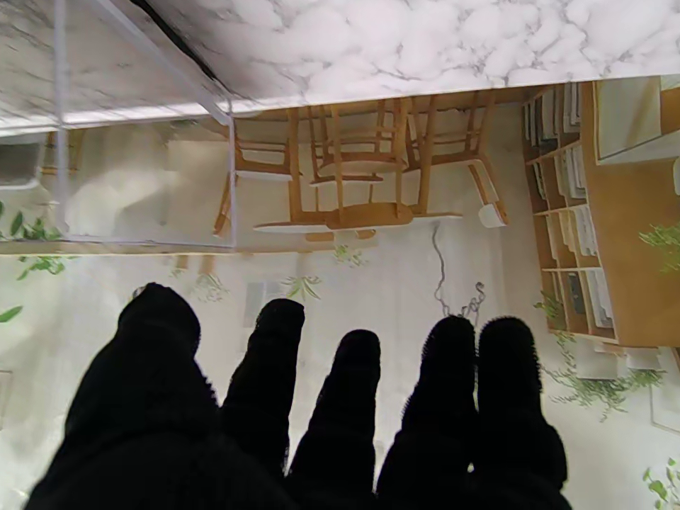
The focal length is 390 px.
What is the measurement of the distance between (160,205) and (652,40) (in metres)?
0.831

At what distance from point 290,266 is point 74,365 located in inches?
19.85

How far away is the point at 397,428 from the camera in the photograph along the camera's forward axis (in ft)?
2.145

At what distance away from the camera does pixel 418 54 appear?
37.1 cm

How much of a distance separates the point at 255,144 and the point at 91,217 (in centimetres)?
40.0

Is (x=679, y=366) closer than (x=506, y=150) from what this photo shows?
Yes

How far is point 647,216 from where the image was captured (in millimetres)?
734

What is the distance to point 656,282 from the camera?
0.701m

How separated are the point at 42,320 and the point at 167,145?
0.479 metres

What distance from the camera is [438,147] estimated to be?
32.04 inches

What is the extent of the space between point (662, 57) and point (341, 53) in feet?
1.004

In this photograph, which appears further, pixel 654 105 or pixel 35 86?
pixel 654 105

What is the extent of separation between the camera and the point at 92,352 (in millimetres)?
771

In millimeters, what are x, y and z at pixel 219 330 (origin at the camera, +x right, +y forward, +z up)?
(-240, 750, -150)

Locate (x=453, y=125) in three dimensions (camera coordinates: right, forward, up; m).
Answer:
(0.233, 0.825, 0.267)

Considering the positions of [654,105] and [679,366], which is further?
[654,105]

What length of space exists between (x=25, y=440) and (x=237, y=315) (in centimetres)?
53.6

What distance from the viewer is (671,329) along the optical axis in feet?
2.201

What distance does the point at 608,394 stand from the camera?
644mm

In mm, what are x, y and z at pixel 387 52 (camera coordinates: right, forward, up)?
(42, 363, 185)

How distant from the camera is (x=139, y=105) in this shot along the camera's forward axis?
0.467 metres

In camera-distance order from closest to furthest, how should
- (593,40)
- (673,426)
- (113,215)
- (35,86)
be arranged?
(593,40) → (35,86) → (673,426) → (113,215)

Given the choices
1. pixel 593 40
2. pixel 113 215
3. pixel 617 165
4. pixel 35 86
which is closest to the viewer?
pixel 593 40
